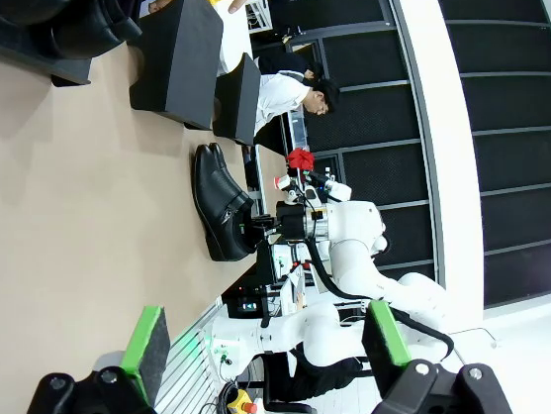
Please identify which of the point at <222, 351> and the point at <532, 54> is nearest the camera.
For the point at <222, 351> versus the point at <532, 54>, closer to the camera is the point at <222, 351>.

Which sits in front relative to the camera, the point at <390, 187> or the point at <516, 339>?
Looking at the point at <390, 187> and the point at <516, 339>, what sits nearer the lens is the point at <516, 339>.

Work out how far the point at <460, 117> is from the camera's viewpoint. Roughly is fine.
The camera's distance to the point at <460, 117> comes out to 4.3 metres.

